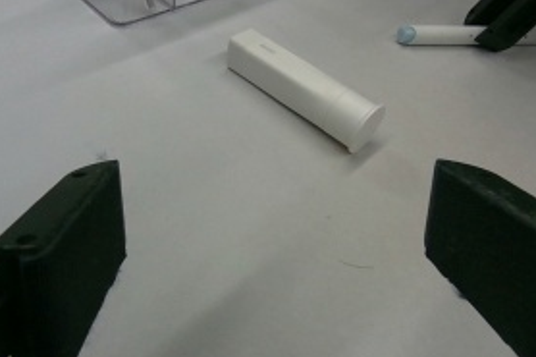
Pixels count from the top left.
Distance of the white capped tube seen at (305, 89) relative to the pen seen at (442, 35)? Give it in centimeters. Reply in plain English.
It comes to 14.0 cm.
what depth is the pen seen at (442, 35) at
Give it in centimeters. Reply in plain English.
Estimated at 28.6 cm.
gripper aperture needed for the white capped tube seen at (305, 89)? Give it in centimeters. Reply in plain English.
Probably around 2.4 cm.
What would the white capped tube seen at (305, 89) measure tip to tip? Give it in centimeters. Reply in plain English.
I make the white capped tube seen at (305, 89) about 9.0 cm.
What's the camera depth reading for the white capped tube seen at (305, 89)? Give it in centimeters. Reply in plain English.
It's roughly 20.9 cm from the lens.
